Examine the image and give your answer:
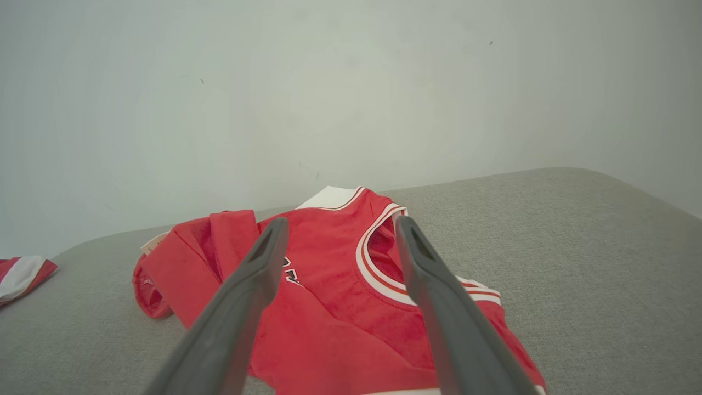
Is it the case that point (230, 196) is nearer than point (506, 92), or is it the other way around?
point (506, 92)

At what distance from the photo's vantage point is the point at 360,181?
619mm

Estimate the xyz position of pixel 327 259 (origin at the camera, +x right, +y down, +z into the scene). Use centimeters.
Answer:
(-2.7, 4.2, 28.2)

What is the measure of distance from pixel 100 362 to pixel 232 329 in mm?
294

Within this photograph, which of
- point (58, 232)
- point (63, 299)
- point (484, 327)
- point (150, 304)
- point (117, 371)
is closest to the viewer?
point (484, 327)

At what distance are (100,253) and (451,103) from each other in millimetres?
709

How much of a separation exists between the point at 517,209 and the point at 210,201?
0.65m

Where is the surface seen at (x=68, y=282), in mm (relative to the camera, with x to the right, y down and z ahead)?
(-429, 96, 382)

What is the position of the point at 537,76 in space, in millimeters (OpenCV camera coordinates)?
(355, -273, 502)

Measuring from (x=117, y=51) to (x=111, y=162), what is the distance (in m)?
0.26

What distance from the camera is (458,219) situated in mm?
332

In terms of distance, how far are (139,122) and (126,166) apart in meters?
0.13

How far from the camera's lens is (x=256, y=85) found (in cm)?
54.4

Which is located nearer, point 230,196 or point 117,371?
point 117,371

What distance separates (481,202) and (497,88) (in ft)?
0.98

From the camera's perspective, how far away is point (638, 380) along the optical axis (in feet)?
0.51

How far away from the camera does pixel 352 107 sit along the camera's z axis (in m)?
0.55

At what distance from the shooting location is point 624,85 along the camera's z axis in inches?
19.43

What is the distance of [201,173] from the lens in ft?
2.09

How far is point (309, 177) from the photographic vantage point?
624 mm

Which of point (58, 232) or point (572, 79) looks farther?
point (58, 232)

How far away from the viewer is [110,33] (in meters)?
0.52

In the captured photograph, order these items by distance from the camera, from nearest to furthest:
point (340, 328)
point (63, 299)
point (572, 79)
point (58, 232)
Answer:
point (340, 328)
point (63, 299)
point (572, 79)
point (58, 232)
